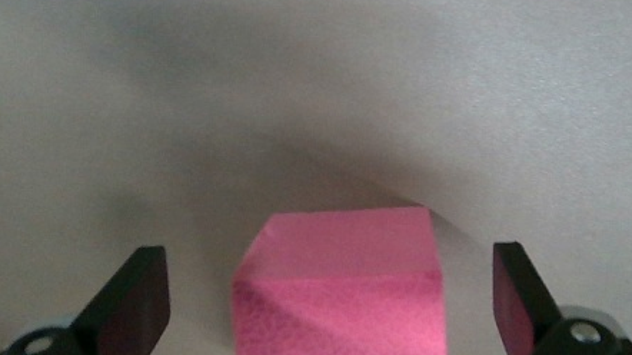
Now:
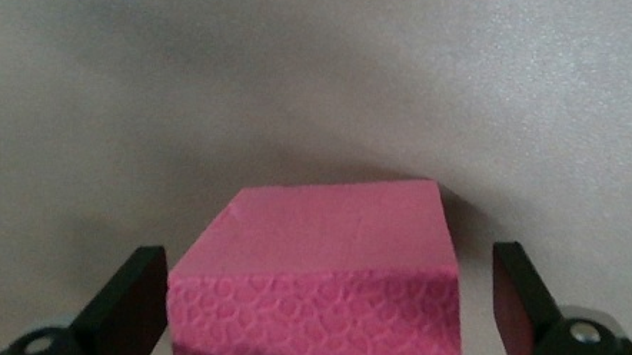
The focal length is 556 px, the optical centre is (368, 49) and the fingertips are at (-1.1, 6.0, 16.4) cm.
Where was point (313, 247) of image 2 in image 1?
[336, 259]
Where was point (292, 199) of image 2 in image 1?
[315, 222]
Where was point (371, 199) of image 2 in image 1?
[376, 222]
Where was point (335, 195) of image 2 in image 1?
[349, 219]
